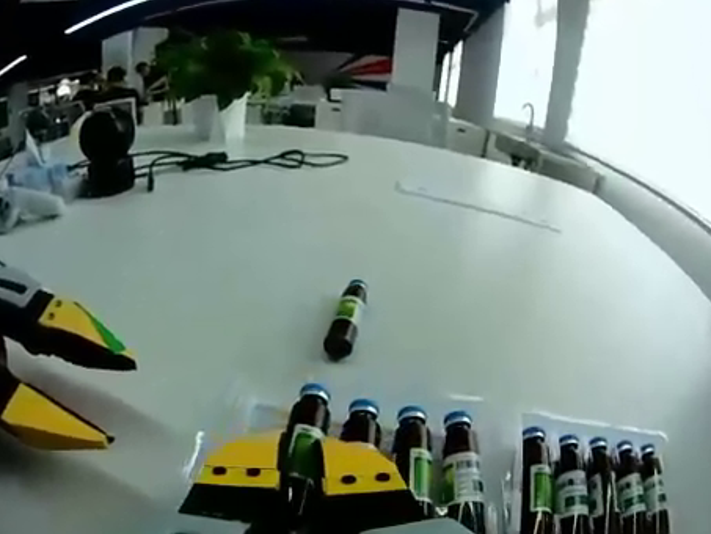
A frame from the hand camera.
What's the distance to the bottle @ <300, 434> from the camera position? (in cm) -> 10.4 cm
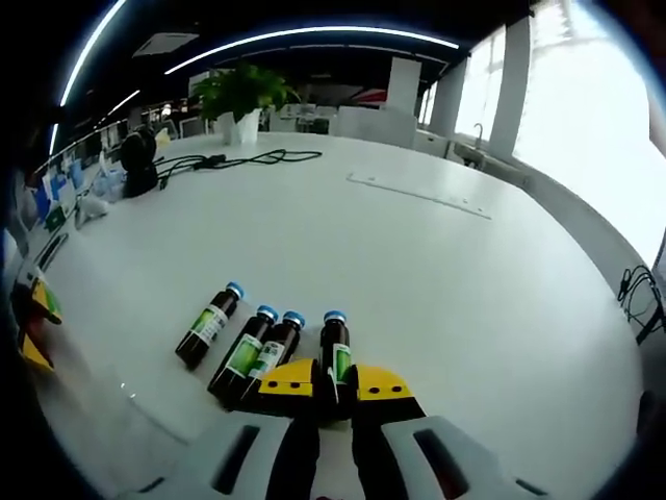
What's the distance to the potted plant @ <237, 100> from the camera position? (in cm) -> 51.2 cm
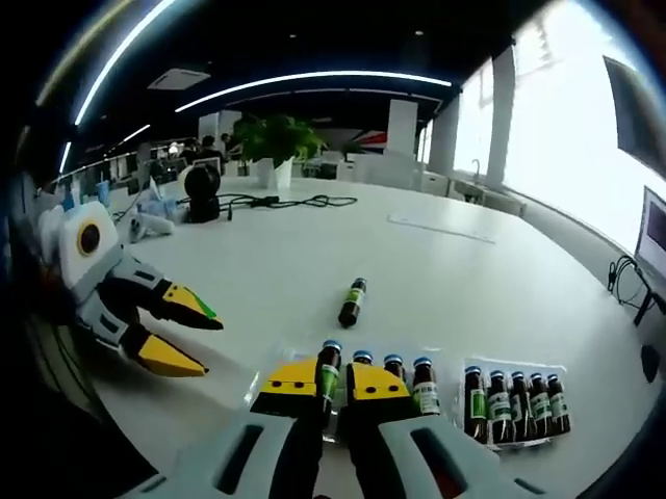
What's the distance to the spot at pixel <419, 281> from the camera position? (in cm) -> 29.1 cm
